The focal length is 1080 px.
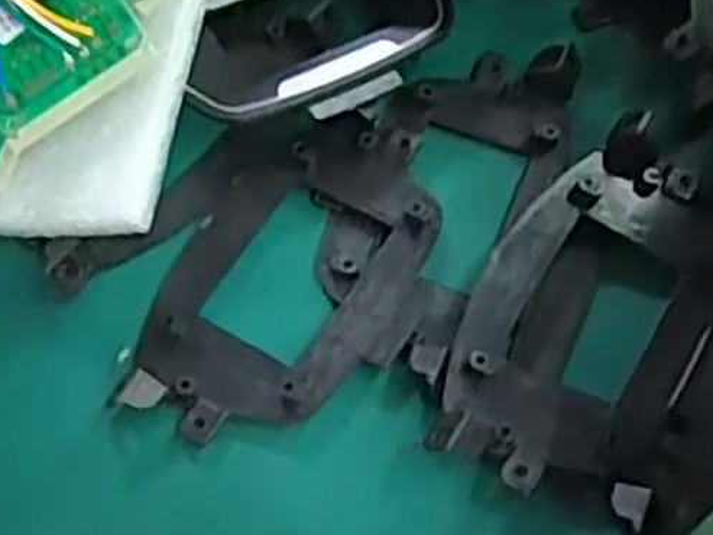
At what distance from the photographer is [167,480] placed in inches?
11.30

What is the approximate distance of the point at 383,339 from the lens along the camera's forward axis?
0.31 m

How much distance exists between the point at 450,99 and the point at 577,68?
0.142 feet

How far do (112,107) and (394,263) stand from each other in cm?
9.3

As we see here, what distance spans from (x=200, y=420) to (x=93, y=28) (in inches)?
4.57

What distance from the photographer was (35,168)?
31.3 centimetres

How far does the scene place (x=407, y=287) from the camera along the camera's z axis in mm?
316

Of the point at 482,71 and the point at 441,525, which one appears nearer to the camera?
the point at 441,525

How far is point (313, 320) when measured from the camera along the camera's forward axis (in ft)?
1.02

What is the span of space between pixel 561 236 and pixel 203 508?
0.423 feet

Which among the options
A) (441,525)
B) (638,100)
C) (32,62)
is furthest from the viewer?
(638,100)

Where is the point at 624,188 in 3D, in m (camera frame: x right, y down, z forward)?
(0.079, -0.023, 0.327)

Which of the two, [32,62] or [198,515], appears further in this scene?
[32,62]

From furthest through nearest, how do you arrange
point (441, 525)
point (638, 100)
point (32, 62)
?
point (638, 100) > point (32, 62) > point (441, 525)

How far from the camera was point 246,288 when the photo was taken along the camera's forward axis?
0.32m

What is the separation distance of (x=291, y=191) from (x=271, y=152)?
0.59 inches

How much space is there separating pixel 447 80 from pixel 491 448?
13.2 centimetres

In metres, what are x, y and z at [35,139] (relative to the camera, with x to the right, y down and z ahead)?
(-0.092, -0.036, 0.311)

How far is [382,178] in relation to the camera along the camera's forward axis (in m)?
0.33

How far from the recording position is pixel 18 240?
32.4cm

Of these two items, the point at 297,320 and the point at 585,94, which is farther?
the point at 585,94

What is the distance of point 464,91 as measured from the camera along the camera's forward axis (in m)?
0.35

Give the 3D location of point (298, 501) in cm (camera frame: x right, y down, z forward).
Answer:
(-1.6, 6.3, 28.6)
